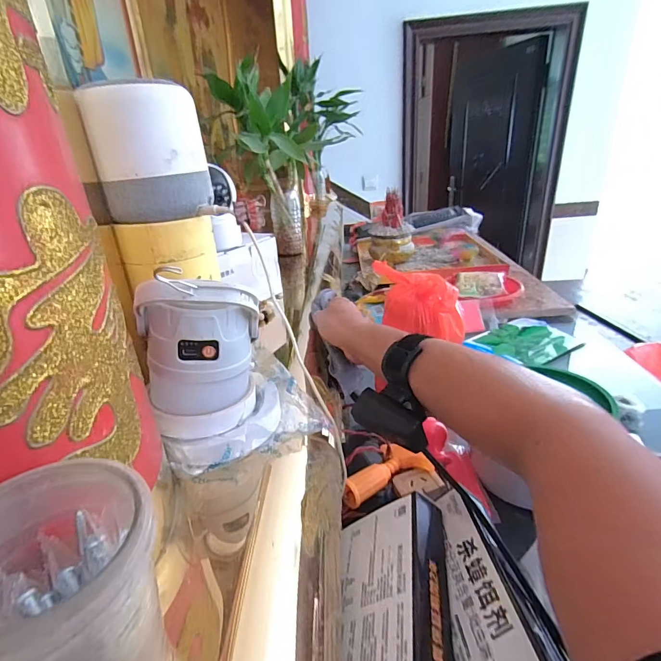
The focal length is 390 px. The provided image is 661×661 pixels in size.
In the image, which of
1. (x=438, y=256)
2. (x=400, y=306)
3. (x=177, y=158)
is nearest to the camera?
(x=177, y=158)

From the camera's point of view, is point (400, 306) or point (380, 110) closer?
point (400, 306)

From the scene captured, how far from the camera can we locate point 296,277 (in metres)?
0.83

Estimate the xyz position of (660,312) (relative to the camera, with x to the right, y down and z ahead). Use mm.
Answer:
(981, -54, 1145)

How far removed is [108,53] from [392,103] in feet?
4.88

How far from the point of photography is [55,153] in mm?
177

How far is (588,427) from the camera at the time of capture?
0.22 m

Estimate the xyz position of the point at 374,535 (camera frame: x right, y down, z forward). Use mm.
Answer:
(35, 164, 308)

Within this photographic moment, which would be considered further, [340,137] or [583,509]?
[340,137]

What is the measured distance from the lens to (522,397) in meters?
0.25

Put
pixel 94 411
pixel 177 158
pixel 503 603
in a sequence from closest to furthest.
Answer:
pixel 94 411 < pixel 503 603 < pixel 177 158

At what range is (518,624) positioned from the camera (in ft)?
0.72

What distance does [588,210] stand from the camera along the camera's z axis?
89.90 inches

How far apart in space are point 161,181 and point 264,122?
0.41 m

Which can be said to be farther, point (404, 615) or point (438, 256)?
point (438, 256)

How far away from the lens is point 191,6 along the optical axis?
155.6cm

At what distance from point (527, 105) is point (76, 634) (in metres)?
2.88

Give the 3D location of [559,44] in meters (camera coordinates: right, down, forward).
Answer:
(1.205, -1.506, 2.027)

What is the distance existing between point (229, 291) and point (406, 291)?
1.008ft

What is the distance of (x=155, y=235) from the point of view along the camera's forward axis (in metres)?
0.31

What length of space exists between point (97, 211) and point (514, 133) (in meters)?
2.74

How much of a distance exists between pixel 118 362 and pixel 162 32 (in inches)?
62.46

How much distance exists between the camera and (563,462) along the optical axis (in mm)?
213
